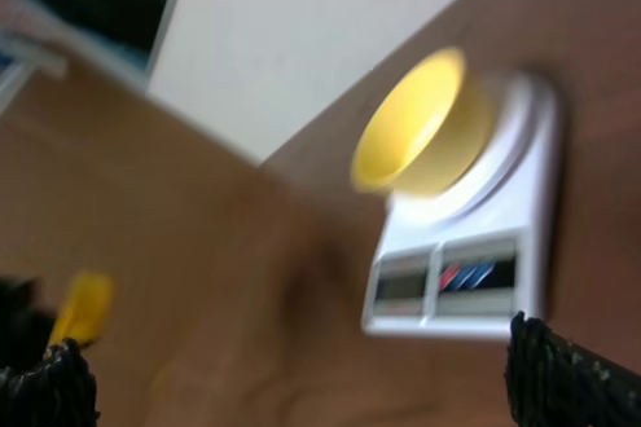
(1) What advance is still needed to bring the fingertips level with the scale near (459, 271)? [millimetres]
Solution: 173
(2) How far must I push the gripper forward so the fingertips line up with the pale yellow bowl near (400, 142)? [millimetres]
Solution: 297
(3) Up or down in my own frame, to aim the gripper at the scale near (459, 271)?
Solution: down
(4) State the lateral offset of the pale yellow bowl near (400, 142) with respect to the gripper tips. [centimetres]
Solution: right by 10.0
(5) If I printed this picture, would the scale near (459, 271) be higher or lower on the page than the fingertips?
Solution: higher
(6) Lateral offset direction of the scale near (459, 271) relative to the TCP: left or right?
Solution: right
